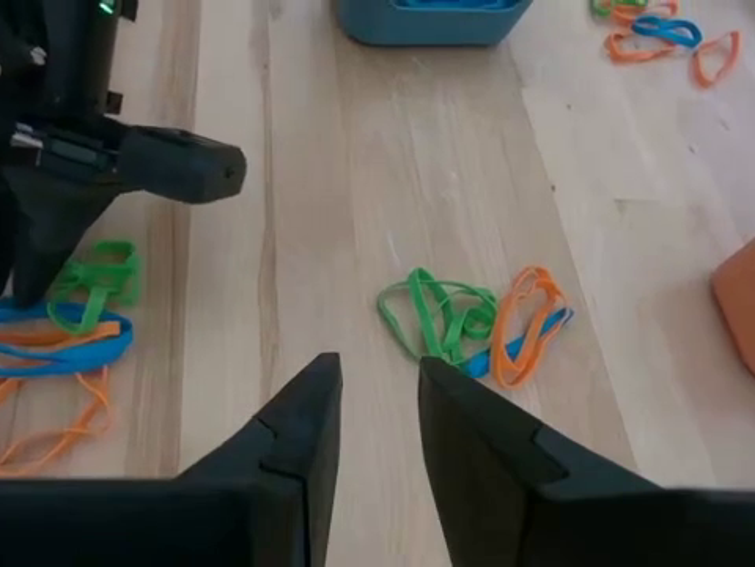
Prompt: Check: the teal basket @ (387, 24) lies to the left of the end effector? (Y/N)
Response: N

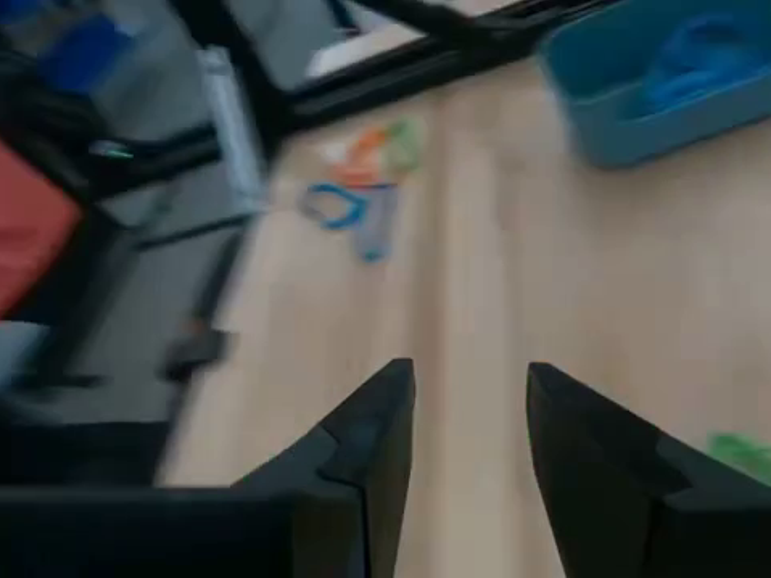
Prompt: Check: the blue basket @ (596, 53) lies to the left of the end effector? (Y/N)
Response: N

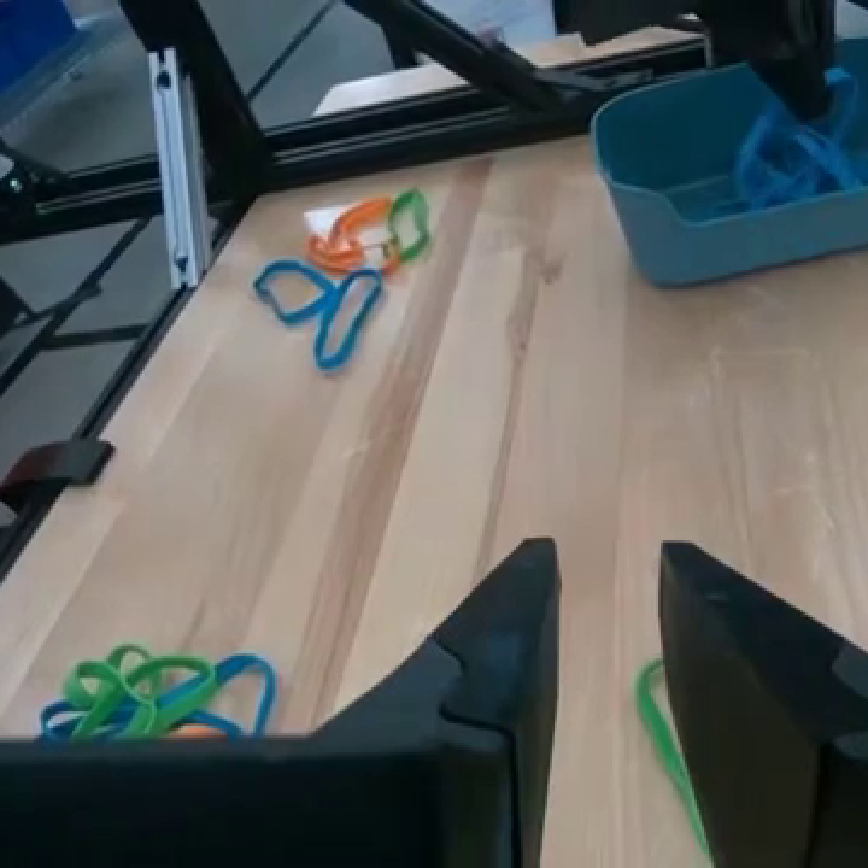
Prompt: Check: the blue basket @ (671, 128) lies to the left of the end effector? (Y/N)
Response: N

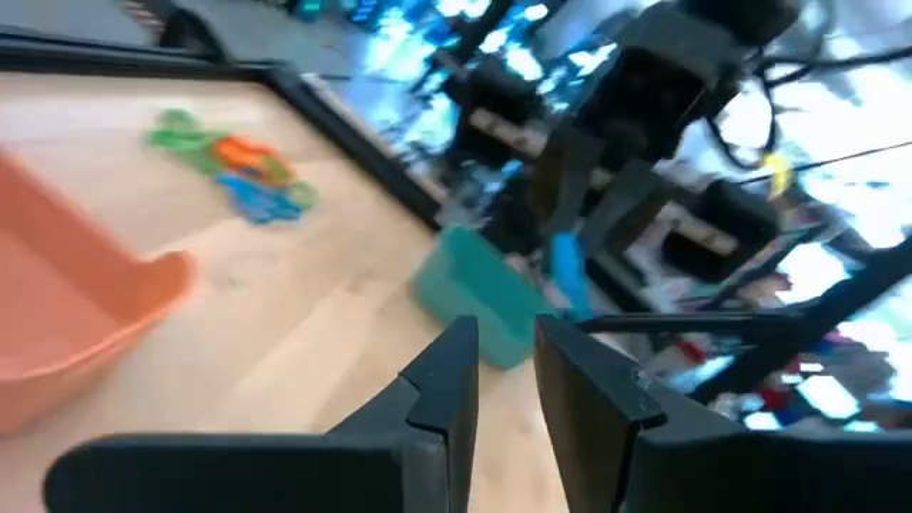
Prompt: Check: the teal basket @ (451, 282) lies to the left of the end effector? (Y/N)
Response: Y

